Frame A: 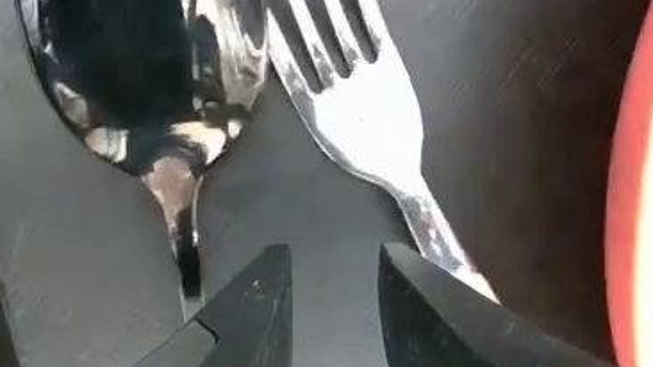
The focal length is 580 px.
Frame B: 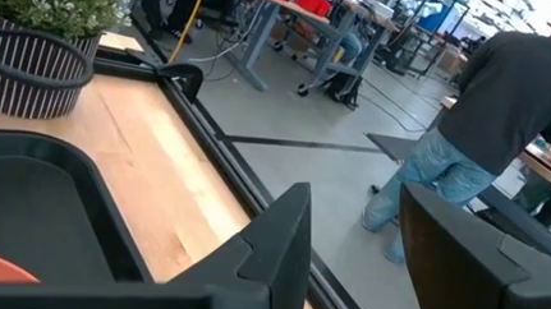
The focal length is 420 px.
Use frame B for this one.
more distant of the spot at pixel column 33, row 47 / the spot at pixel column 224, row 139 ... The spot at pixel column 224, row 139.
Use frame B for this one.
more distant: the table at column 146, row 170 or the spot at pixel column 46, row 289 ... The table at column 146, row 170.
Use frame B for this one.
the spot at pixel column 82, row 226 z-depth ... 421 mm.
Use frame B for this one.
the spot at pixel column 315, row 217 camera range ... 2191 mm.
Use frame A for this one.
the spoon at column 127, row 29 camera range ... 101 mm.
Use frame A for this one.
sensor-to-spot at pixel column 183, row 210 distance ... 116 mm.
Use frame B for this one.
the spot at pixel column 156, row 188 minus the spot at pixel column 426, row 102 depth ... -4092 mm.
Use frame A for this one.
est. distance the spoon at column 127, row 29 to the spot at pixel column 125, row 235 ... 42 mm.
